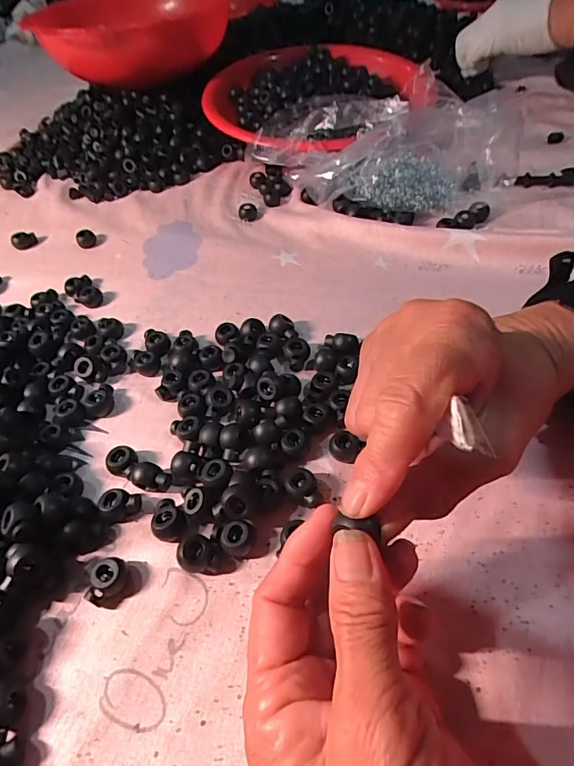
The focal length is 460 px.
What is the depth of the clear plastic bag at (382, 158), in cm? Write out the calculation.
Endpoints: (253, 156), (520, 140)
Physical size ≈ 25.6 cm
Size in the image = sqrt((520 - 253)^2 + (156 - 140)^2) = 267 px
Distance = focal length * physical size / size in the image = 460 * 25.6 / 267 = 44.1 cm
